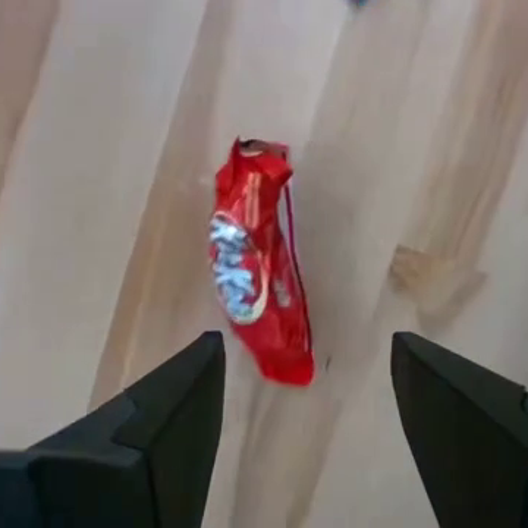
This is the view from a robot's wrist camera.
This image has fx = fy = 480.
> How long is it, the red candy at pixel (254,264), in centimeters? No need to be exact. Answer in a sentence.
My estimate is 8 cm.
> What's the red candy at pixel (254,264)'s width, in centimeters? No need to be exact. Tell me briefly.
Best guess: 3 cm.
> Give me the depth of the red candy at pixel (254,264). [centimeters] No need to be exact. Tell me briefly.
Around 14 cm.
